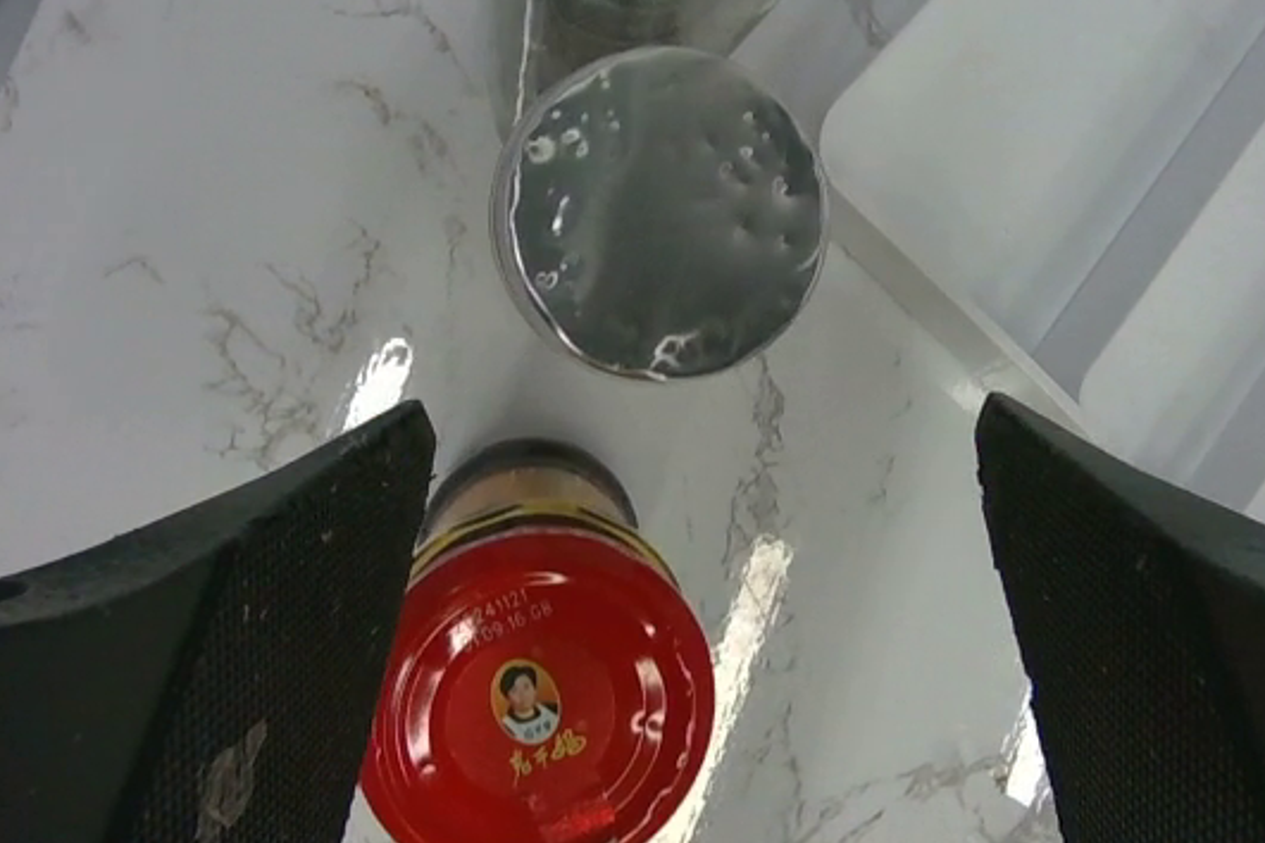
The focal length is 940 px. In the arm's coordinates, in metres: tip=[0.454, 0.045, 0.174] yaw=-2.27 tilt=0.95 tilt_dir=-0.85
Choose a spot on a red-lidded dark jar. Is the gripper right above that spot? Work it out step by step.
Red-lidded dark jar: pixel (544, 715)
Going straight down, the gripper lands at: (606, 387)
Gap right in the picture ~ -0.024 m
Gap up in the picture ~ -0.054 m
Picture right, in the arm's axes = (cos(yaw), sin(yaw)) = (cos(-2.27), sin(-2.27)) = (-0.644, -0.765)
Picture up, in the arm's axes = (-sin(yaw), cos(yaw)) = (0.765, -0.644)
Move = gap right * picture right + gap up * picture up = -0.024 * (-0.644, -0.765) + (-0.054) * (0.765, -0.644) = (-0.026, 0.053) m
Target = tip + move = (0.454, 0.045) + (-0.026, 0.053) = (0.428, 0.098) m
Length of the move = sqrt((-0.026)**2 + 0.053**2) = 0.059 m
Lined up (within 0.02 m)? 0.059 >= 0.02, so no
